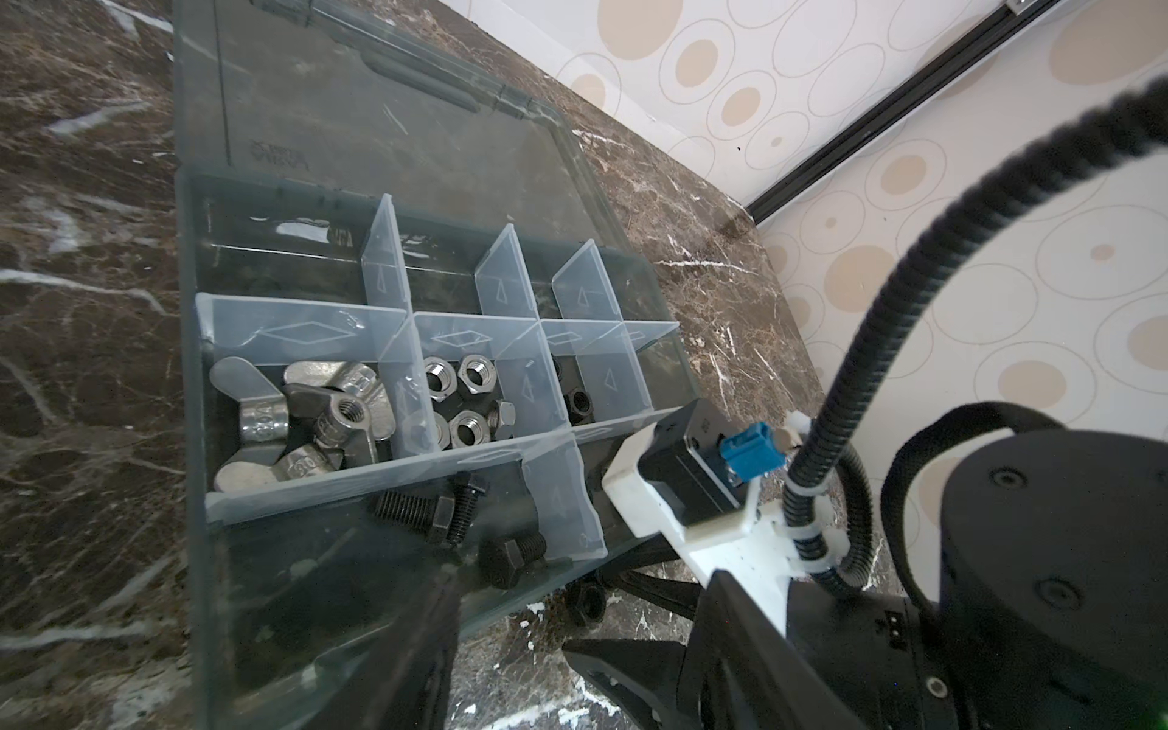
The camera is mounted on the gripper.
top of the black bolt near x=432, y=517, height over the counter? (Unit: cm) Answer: Its top is 2.1 centimeters up.
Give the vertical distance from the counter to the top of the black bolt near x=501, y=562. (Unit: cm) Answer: Its top is 2.5 centimeters up.
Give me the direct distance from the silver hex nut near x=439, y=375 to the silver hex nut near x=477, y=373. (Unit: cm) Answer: About 2.4 centimeters.
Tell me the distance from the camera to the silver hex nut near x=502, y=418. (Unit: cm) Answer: 24.3 centimeters, roughly.
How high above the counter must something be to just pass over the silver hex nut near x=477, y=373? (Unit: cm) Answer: It reaches 1.6 centimeters.
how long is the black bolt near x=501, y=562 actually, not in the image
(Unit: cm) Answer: Looks like 3.3 centimeters.
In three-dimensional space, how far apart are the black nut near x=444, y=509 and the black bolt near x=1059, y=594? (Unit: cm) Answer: roughly 20.3 centimeters
